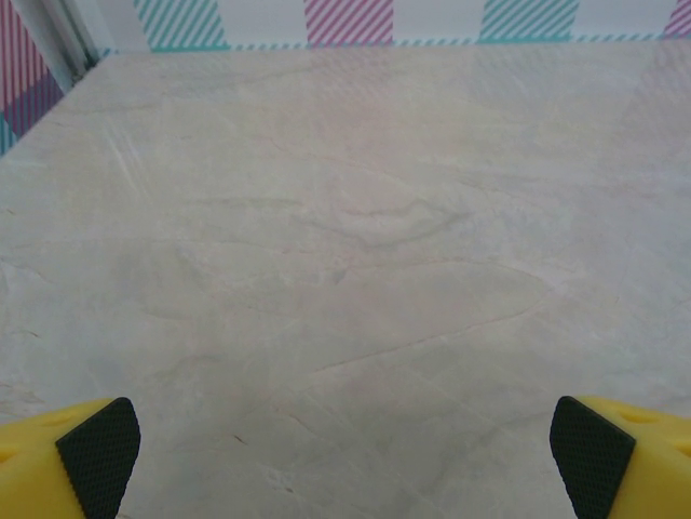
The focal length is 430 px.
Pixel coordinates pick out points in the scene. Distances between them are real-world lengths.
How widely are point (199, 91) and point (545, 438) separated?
0.353 metres

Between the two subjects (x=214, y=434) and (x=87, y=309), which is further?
(x=87, y=309)

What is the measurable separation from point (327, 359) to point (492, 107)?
238 millimetres

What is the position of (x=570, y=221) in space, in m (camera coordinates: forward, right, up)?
(0.232, 0.127, 0.022)

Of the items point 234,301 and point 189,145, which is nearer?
point 234,301

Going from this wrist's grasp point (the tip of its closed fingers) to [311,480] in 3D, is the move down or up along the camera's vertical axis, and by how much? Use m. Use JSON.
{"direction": "down", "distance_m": 0.044}

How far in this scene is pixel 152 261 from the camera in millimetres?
229

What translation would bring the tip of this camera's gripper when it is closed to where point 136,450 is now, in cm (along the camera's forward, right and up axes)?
(0.2, -4.6, -0.7)

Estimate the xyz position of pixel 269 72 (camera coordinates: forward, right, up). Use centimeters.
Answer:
(37.6, -6.2, 16.7)

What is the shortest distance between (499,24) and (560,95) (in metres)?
0.128

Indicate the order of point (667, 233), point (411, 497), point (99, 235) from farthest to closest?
point (99, 235), point (667, 233), point (411, 497)

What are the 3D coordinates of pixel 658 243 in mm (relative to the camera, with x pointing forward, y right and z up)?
(217, 165, 9)

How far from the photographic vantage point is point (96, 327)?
202mm

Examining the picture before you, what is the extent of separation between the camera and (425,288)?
207 mm

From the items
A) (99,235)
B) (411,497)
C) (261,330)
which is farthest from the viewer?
(99,235)

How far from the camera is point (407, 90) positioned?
340 millimetres

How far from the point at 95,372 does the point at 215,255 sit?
0.079 meters

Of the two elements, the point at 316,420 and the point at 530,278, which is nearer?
the point at 316,420

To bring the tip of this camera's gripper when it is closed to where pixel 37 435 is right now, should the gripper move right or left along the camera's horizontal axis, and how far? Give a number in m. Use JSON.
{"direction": "left", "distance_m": 0.054}

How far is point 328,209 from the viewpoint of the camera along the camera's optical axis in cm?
24.9

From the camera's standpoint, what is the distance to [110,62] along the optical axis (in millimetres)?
413

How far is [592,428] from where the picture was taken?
79 mm

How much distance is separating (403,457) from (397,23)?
1.292 feet

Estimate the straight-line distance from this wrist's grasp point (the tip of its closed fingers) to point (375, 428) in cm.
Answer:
7.7

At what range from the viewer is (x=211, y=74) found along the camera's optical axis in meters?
0.382

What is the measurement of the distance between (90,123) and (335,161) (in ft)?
0.680

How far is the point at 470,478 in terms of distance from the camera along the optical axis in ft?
0.490
